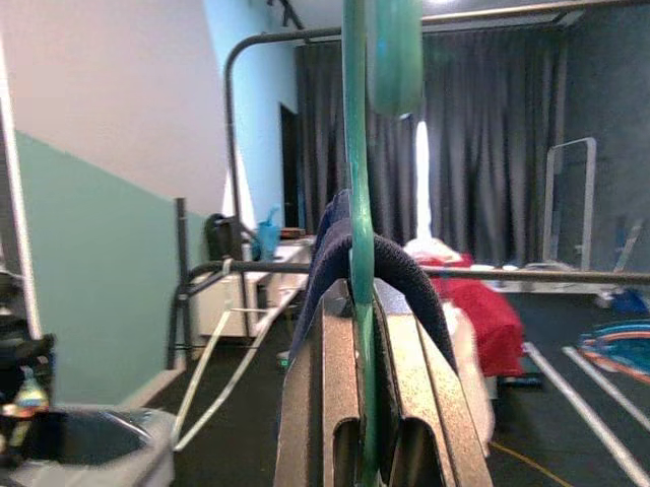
The range from the camera to point column 330, row 267 is 10.3 cm.
The distance between the camera and point column 417, row 83 comes out to 8.4 cm.
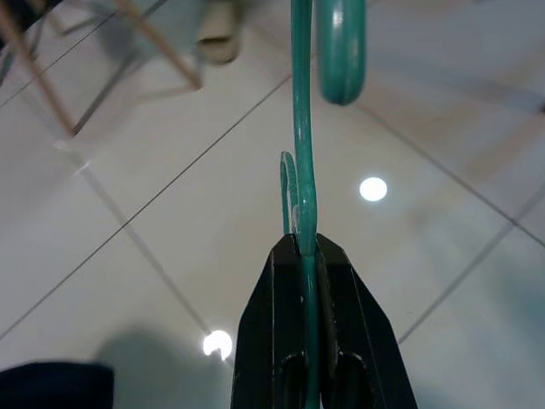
The range from the camera to point column 18, row 285 is 84.5 cm.
The distance between the camera and point column 366, row 137 comes out to 79.2 cm.
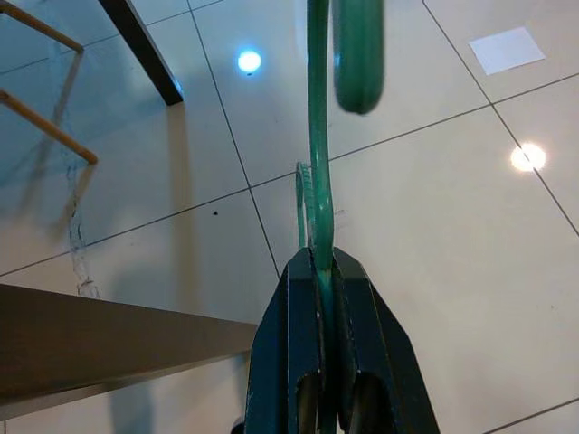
The range from the camera to point column 526, row 225 is 71.1 cm.
The distance between the camera and point column 249, row 139 comes out to 83.0 cm.
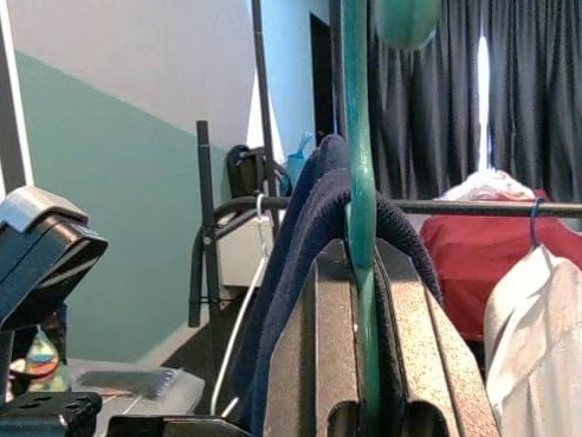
The range from the camera to point column 377, row 281 is 8.2 cm.
The distance between the camera and point column 356, row 49 comes out to 9.0 cm.
